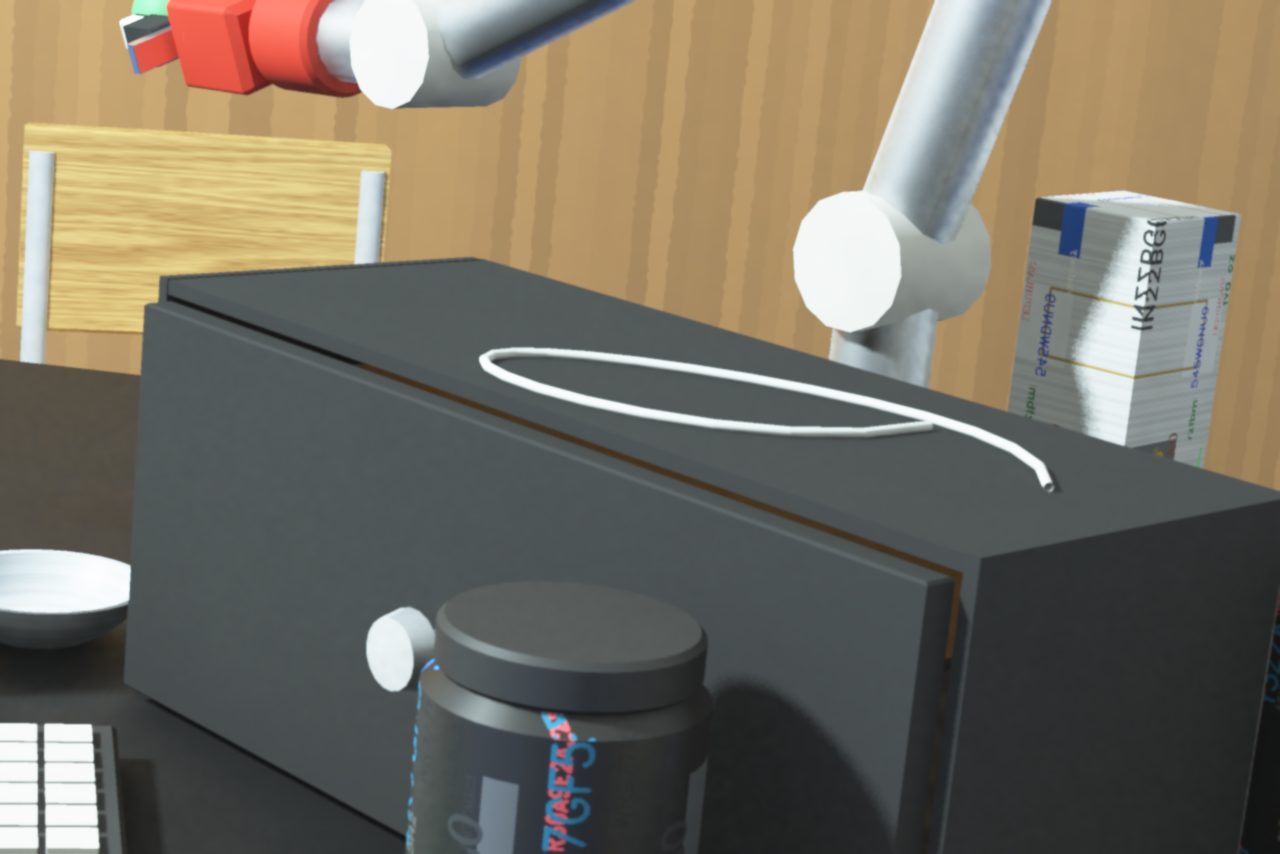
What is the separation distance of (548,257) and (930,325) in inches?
118.10

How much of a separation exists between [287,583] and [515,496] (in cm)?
13.1

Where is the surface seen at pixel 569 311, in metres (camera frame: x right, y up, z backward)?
(-0.027, 0.044, -1.013)

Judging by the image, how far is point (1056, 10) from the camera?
4.277 metres

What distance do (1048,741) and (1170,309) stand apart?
0.481m

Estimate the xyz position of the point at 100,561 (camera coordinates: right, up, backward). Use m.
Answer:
(-0.228, -0.057, -1.124)

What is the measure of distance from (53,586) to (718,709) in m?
0.431

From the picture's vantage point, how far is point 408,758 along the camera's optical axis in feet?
2.948

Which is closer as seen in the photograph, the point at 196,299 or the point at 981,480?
the point at 981,480

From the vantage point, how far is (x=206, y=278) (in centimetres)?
100.8

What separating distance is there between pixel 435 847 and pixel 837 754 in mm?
118

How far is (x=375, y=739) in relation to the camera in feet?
2.988

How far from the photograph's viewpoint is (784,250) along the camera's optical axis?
13.993ft

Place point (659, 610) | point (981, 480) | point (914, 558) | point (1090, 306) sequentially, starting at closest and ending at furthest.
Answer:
point (659, 610) → point (981, 480) → point (914, 558) → point (1090, 306)

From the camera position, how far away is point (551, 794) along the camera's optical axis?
2.306 feet

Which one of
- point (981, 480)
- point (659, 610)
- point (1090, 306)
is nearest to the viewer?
point (659, 610)

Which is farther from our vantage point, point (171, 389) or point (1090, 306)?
point (1090, 306)

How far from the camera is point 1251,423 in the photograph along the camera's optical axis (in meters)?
4.550

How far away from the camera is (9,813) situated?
86.5cm

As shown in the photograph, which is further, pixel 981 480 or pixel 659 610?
pixel 981 480

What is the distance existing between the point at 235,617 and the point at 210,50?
58.0cm

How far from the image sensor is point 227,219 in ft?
10.150

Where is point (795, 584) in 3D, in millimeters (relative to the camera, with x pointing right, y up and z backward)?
(44, -45, -760)
